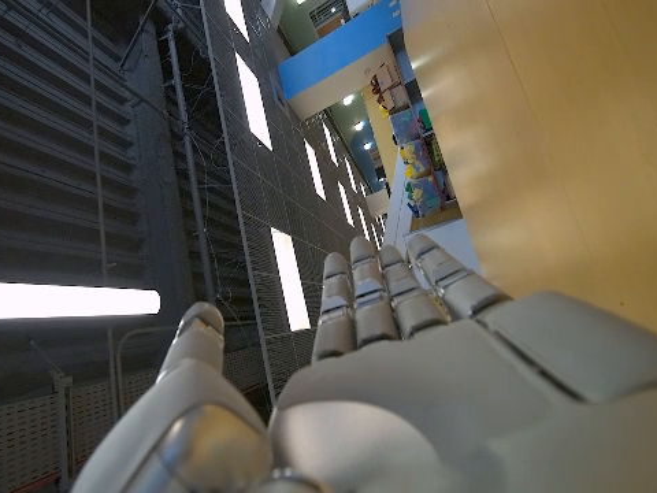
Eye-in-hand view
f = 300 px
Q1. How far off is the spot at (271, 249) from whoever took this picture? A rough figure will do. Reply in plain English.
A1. Seen from the camera, the spot at (271, 249) lies at a depth of 341cm.

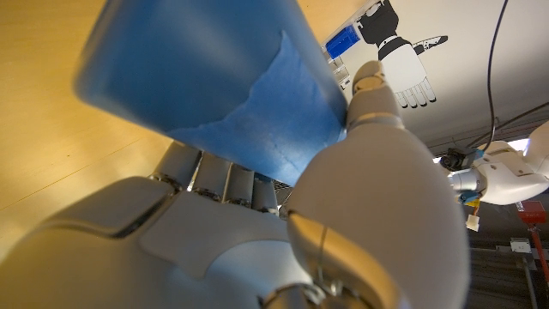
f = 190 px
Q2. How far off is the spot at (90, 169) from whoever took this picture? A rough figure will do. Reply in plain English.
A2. Seen from the camera, the spot at (90, 169) lies at a depth of 46cm.

